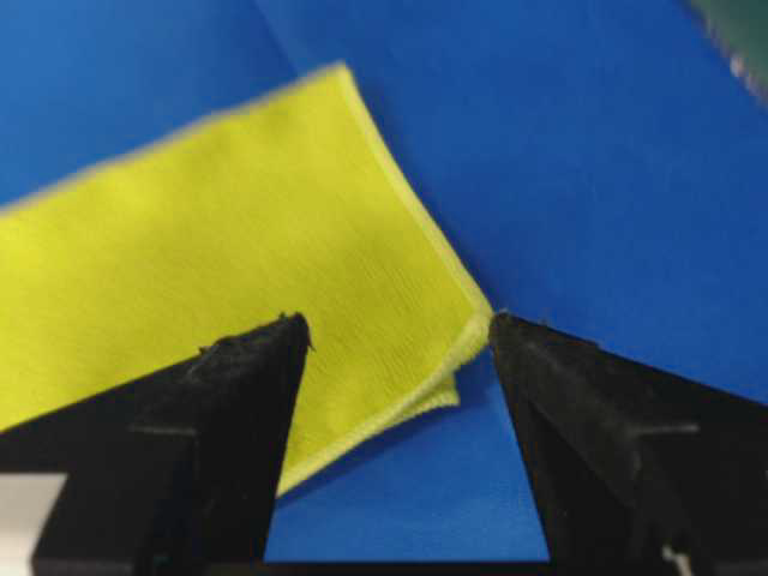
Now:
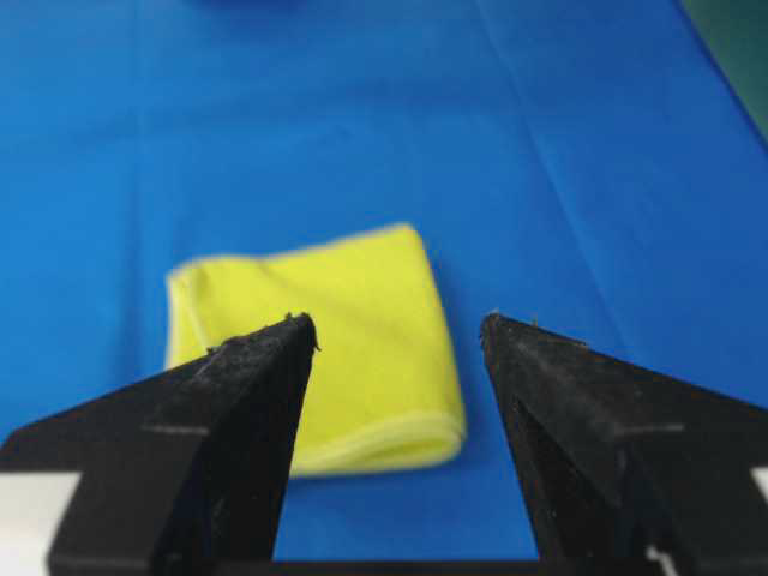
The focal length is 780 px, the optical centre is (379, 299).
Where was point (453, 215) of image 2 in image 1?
[138, 121]
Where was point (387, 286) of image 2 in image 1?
[53, 284]
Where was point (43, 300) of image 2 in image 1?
out of view
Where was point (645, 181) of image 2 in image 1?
out of view
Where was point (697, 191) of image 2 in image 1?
out of view
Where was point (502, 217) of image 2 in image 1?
[213, 102]
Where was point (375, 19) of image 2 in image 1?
out of view
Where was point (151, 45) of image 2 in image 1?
out of view
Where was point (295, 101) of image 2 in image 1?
out of view
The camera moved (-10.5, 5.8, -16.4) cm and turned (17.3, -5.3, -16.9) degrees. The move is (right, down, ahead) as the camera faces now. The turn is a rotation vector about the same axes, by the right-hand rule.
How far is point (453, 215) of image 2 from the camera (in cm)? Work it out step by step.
In image 1: (138, 121)
Lens distortion: small
With the camera's turn undone = (138, 121) rotated by (-17.3, 5.3, 16.9) degrees = (246, 309)
Disparity in x = 246 - 453 = -207 px
Pixels from centre = 246 - 379 = -133 px
Depth = (focal length · move right - pixels from centre · move ahead) / disparity = (780 · (-10.5) - (-133) · (-16.4)) / (-207) = (-8190 - 2181.2) / (-207) = -10371.2 / (-207) = 50.1 cm
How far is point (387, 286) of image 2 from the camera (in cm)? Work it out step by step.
In image 1: (53, 284)
Lens distortion: small
With the camera's turn undone = (53, 284) rotated by (-17.3, 5.3, 16.9) degrees = (112, 434)
Disparity in x = 112 - 387 = -275 px
Pixels from centre = 112 - 379 = -267 px
Depth = (focal length · move right - pixels from centre · move ahead) / disparity = (780 · (-10.5) - (-267) · (-16.4)) / (-275) = (-8190 - 4378.8) / (-275) = -12568.8 / (-275) = 45.7 cm
